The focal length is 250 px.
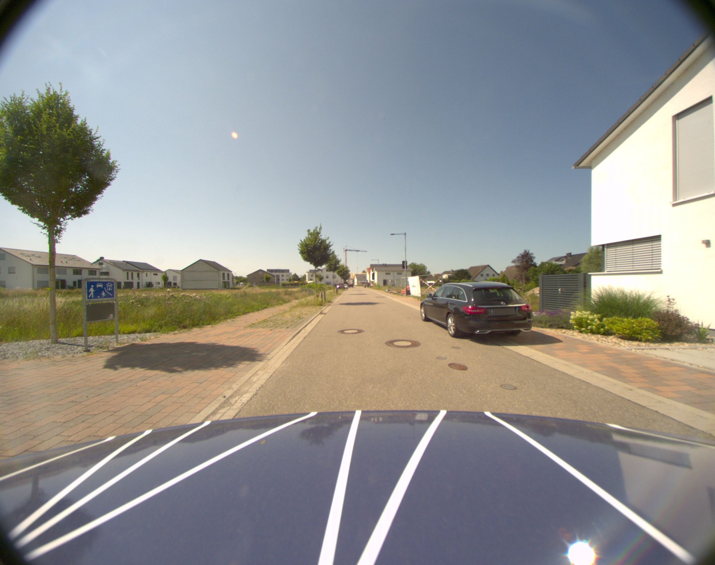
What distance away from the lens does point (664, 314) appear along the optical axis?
21.6ft

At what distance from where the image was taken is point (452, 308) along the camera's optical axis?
6.61 metres

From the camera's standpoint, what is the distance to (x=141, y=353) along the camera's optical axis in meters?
5.78

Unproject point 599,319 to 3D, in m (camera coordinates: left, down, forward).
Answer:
(-6.65, 0.95, 6.94)

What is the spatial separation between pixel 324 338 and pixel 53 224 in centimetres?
699

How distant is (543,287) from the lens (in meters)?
10.9

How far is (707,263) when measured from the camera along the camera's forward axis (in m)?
5.82

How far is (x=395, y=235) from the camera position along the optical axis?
25499 millimetres

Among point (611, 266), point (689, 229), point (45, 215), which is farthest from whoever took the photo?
point (611, 266)

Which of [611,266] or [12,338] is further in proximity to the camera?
[611,266]

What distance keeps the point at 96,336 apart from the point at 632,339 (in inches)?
543

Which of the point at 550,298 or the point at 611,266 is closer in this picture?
the point at 611,266

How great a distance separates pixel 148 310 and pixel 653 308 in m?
15.6

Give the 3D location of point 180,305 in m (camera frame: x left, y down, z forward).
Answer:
(6.55, 0.75, 9.21)

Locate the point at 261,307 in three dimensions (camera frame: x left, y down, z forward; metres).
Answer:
(5.63, 1.27, 14.58)

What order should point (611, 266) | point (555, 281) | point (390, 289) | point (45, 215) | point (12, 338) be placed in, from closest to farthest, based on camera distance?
point (45, 215)
point (12, 338)
point (611, 266)
point (555, 281)
point (390, 289)

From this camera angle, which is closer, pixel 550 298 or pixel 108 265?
pixel 550 298

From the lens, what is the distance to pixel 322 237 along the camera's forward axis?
1874 centimetres

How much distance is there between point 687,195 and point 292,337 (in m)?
11.1

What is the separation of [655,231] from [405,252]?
19.0 meters

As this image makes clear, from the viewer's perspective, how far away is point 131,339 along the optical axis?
23.6 ft

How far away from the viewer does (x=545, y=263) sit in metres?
44.9

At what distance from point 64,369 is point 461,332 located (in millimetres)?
8256
